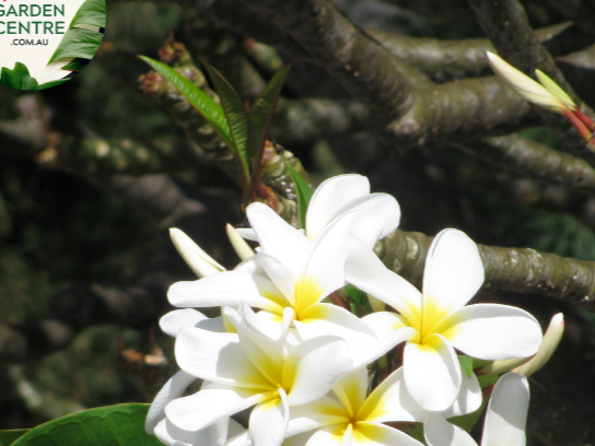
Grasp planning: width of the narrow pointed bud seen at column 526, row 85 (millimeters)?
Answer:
8 millimeters
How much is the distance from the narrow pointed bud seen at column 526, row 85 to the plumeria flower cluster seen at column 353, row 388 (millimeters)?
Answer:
152 millimeters
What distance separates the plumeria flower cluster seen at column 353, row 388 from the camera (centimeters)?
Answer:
40 centimeters
